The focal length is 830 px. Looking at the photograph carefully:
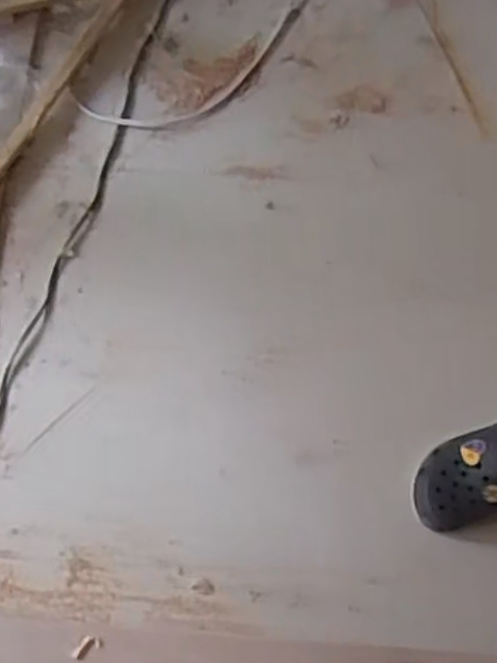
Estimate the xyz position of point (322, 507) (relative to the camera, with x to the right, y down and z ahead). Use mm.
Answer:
(105, 250, 1167)

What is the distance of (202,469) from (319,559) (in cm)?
20.7

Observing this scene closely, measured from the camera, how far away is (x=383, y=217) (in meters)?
1.320

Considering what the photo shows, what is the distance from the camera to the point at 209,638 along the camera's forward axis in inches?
42.94

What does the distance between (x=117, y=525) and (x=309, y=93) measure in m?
0.723

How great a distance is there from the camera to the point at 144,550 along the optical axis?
113.6cm

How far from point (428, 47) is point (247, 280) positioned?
47.4 centimetres

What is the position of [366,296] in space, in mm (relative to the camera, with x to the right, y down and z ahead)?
(181, -52, 1286)

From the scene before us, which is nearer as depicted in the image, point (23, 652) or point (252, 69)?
point (23, 652)

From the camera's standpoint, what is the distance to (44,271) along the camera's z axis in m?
1.247

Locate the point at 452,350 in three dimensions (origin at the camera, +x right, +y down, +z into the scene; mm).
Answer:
(312, 30, 1277)

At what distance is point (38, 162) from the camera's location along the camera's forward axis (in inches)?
50.97

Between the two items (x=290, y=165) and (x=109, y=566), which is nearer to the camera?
(x=109, y=566)

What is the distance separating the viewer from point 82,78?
1.331 meters

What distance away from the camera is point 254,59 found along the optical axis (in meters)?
1.343

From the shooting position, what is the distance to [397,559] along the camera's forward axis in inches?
44.92

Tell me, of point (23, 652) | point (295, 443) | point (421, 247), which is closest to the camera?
point (23, 652)

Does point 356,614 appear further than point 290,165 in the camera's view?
No

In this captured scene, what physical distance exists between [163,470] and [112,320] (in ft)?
0.784

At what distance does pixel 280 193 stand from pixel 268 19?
0.298 meters

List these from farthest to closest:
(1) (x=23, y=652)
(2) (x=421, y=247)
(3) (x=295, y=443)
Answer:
1. (2) (x=421, y=247)
2. (3) (x=295, y=443)
3. (1) (x=23, y=652)

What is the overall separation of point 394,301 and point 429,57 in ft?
1.294

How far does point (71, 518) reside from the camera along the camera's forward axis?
1.144 metres
